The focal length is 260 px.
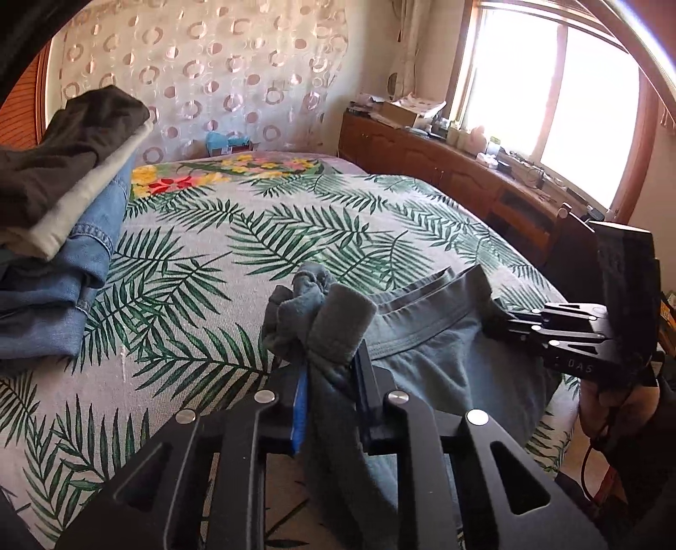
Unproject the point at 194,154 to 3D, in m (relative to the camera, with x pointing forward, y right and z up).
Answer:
(1.555, -1.001, 0.956)

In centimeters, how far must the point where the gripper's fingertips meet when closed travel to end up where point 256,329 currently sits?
6.0

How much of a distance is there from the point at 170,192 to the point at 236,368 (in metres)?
0.273

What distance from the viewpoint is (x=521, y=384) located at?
150 millimetres

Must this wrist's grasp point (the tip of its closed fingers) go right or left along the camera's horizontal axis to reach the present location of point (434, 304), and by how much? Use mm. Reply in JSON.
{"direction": "right", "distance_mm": 76}

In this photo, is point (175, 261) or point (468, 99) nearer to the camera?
point (175, 261)

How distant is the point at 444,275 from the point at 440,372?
0.095m

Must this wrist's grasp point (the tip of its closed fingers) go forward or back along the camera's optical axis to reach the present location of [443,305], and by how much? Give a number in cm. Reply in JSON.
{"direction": "forward", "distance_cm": 5.3}

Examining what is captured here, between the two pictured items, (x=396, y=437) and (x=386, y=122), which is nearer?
(x=396, y=437)

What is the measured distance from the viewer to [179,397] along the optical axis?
4.72 inches

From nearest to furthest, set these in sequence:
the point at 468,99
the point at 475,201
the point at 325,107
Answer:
the point at 475,201 < the point at 468,99 < the point at 325,107

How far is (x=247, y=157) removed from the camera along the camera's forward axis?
1.151 meters

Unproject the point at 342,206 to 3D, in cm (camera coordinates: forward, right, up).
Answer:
(31.2, 1.3, 9.7)

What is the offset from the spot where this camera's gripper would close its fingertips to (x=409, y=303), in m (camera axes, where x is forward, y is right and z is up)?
(0.055, 0.057, 0.022)

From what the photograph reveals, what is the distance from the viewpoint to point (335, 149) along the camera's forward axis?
6.758ft

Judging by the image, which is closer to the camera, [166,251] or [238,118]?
[166,251]

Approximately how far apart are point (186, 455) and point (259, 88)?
2.079m

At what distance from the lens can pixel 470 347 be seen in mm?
168

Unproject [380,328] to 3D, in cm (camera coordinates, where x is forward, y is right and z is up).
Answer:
(16.2, 3.1, -2.8)

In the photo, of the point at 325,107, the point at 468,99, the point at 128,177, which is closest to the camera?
the point at 128,177

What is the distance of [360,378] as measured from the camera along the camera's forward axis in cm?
8.9

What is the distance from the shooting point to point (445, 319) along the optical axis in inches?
7.00

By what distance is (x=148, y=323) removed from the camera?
15.0cm

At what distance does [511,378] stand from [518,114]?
186.9 cm

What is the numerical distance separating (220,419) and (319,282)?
78 mm

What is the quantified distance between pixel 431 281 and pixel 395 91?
2.212 metres

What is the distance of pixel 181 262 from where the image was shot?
7.76 inches
